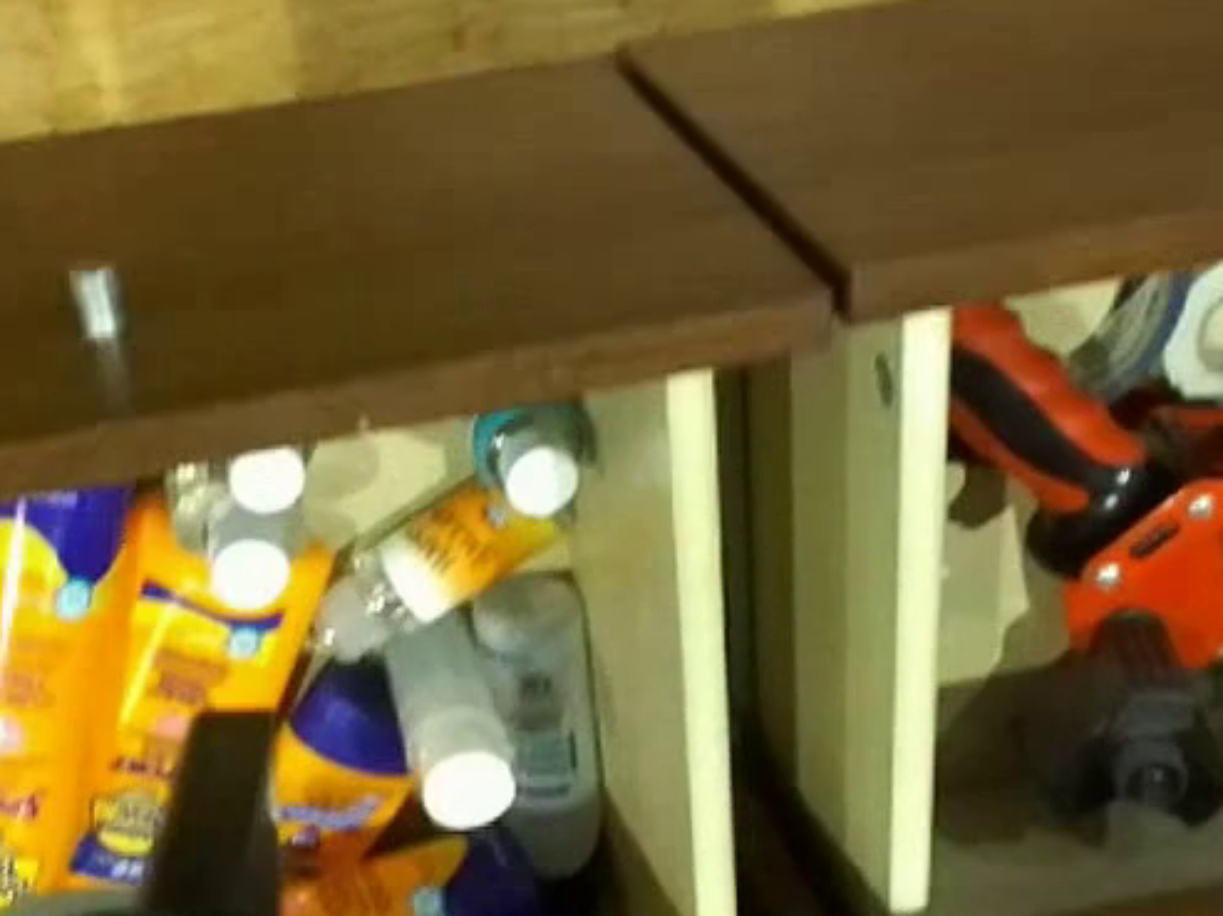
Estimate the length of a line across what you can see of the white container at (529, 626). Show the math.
True span ~ 11.1 cm
Opposite edges: (519, 575), (572, 876)
Apparent span = sqrt((572 - 519)**2 + (876 - 575)**2) = 306 px
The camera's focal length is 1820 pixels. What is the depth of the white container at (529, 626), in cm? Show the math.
Depth = focal length * true span / apparent span = 1820 * 11.1 / 306 = 66.0 cm
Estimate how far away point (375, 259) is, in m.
0.487
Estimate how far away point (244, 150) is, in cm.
57.3
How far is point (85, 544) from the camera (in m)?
0.571
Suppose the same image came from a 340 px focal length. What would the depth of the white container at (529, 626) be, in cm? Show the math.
Depth = focal length * true span / apparent span = 340 * 11.1 / 306 = 12.3 cm
